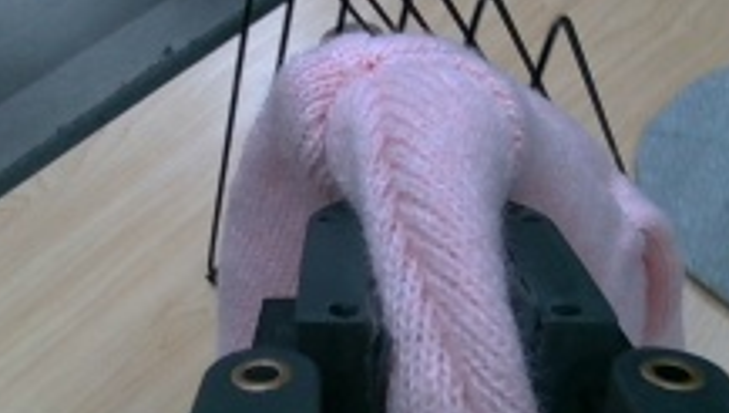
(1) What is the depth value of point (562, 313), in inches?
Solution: 3.3 in
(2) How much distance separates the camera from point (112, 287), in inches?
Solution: 16.8 in
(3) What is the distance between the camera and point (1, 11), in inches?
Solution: 71.5 in
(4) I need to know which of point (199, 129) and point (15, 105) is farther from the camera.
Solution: point (15, 105)
